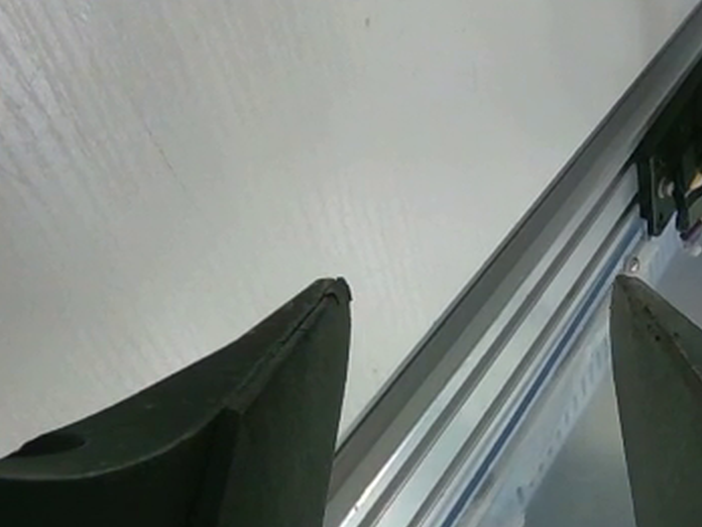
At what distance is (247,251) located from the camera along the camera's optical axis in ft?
0.74

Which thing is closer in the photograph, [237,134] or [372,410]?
[237,134]

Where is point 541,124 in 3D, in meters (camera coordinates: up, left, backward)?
(0.064, -0.087, -0.350)

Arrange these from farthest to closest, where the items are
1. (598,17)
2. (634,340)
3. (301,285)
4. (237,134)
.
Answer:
(598,17) → (301,285) → (237,134) → (634,340)

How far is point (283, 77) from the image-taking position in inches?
8.71

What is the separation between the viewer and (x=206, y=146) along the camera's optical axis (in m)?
0.21

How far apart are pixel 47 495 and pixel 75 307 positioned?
0.14 m

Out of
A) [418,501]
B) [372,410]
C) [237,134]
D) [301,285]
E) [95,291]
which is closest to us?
[95,291]

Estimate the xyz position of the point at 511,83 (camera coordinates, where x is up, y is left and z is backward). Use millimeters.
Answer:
(75, -67, -319)

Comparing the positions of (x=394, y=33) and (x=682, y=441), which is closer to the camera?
(x=682, y=441)

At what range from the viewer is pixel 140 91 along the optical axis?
189 mm

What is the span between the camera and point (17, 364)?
18.3cm

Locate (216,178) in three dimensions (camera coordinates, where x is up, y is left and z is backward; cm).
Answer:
(2.2, 3.4, -21.2)

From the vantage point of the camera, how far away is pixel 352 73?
0.24m

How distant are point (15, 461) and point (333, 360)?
0.07 m

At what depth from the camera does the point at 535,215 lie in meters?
0.37

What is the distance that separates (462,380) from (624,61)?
0.20m

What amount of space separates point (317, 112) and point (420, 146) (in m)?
0.06

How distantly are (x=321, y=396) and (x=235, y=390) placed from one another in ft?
0.11

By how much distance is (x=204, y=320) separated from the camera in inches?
8.73

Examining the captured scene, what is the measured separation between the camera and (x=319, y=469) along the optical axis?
0.13m

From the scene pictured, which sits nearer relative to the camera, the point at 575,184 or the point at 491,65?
the point at 491,65

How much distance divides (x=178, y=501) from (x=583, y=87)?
0.35 meters
